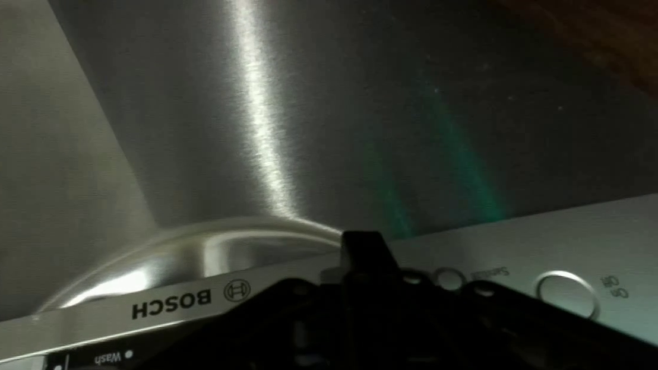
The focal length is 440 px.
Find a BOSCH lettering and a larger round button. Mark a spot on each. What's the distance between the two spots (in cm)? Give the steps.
BOSCH lettering: at (152, 307), depth ≈ 18.6 cm
Larger round button: at (564, 290), depth ≈ 17.5 cm
Difference across the image ≈ 16.9 cm
Depth difference = 18.6 - 17.5 = 1.1 cm
Distance = √(difference across the image² + depth difference²) = √(16.9² + 1.1²) = 16.9 cm
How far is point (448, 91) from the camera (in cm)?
30.9
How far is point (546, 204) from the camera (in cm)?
22.3
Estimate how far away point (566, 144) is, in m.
0.25
